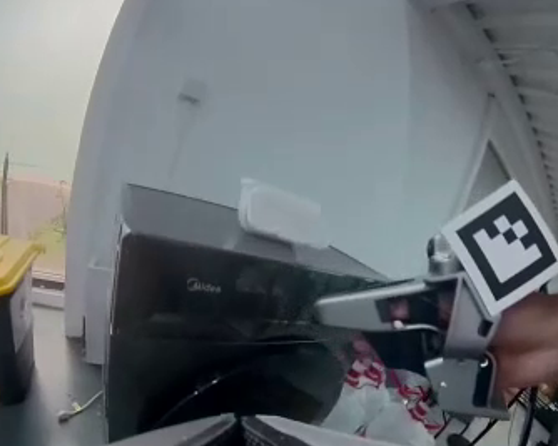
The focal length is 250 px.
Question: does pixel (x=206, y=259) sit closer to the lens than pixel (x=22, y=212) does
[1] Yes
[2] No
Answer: [1]

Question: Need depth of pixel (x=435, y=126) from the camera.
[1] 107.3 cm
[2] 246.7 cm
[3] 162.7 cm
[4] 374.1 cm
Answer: [3]

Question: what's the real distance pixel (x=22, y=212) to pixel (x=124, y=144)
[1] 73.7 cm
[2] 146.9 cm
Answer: [1]

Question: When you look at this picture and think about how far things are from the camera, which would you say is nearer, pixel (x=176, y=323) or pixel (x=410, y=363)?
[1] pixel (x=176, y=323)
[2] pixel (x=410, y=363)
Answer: [2]

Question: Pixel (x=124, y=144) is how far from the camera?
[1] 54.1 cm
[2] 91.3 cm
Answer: [2]

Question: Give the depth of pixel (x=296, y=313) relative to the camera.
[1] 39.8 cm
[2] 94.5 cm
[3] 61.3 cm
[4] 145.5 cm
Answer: [1]

